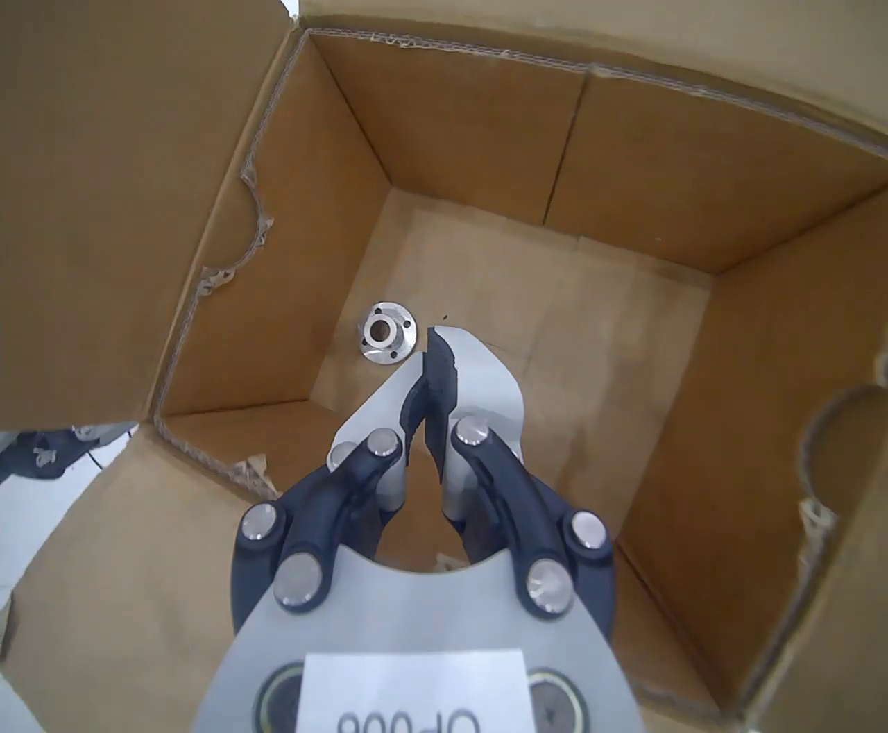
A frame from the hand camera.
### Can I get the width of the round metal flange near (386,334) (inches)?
Best guess: 2.0 inches.

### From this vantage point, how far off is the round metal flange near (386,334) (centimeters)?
It's 29.4 centimeters away.

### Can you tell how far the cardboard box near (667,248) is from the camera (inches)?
Somewhere near 9.5 inches.

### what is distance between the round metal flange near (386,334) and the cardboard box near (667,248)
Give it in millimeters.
Close to 235 millimeters.

